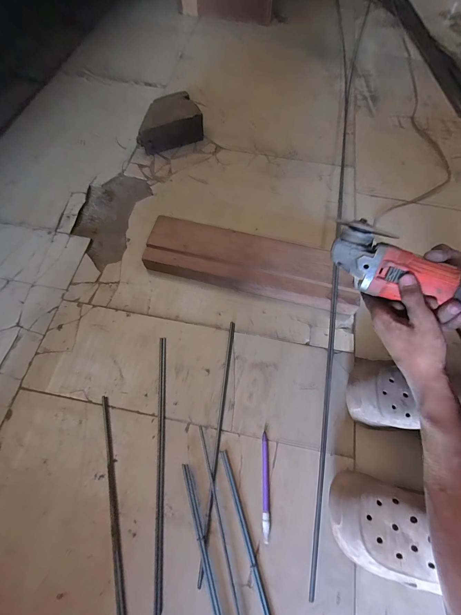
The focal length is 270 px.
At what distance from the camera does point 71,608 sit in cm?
37.6

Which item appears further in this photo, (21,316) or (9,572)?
(21,316)

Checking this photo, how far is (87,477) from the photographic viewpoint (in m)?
0.44

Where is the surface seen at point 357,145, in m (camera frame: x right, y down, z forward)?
(0.370, -0.469, 0.788)

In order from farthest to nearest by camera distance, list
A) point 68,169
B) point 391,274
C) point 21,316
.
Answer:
1. point 68,169
2. point 21,316
3. point 391,274

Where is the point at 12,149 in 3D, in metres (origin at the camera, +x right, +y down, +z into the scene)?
(-0.607, -0.438, 0.755)

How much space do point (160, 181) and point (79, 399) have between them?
545mm

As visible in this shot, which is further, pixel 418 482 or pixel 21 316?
pixel 21 316

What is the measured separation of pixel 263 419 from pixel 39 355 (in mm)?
436

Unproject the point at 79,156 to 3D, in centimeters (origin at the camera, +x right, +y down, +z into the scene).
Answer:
(-41.7, -41.8, 75.1)

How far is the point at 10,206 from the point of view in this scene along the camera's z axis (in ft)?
2.17

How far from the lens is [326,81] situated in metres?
1.07

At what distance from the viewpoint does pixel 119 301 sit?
0.56 m

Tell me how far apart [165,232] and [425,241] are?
681mm

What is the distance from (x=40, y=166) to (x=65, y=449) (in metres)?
0.72

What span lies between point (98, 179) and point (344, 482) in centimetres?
83.4

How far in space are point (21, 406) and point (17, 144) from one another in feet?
2.41

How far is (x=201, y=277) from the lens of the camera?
0.57 m

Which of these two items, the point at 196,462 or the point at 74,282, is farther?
the point at 74,282

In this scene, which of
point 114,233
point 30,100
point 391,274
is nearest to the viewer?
point 391,274

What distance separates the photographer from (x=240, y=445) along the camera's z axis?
46.2 centimetres

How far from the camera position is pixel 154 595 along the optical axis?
0.38m

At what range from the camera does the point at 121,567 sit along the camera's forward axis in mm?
392
